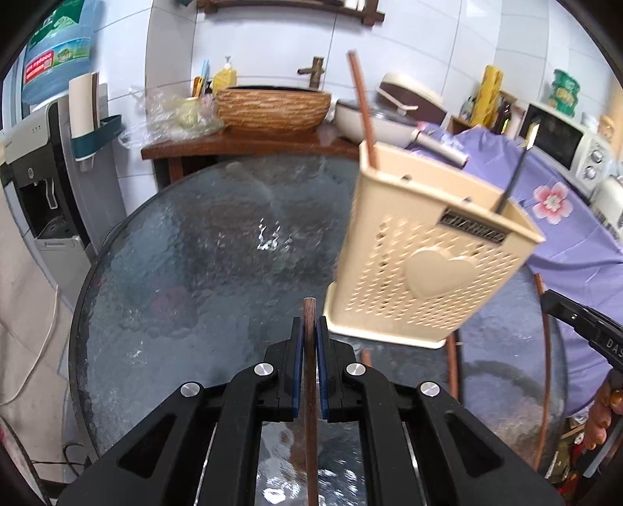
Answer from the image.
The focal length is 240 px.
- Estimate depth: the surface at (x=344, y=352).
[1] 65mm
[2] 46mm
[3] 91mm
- 3
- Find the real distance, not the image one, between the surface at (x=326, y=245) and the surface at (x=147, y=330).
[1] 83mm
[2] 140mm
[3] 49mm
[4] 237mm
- 4
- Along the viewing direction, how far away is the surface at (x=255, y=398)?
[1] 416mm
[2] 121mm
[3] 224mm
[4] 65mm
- 4
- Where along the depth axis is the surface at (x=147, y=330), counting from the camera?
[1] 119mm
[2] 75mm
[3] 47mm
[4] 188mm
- 4
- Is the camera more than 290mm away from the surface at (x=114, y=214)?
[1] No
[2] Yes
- 2
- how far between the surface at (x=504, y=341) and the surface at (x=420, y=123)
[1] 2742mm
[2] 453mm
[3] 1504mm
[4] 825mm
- 4
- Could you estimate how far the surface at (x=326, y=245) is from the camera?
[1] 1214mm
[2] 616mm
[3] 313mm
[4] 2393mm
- 3
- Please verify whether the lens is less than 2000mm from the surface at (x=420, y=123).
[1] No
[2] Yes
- 2
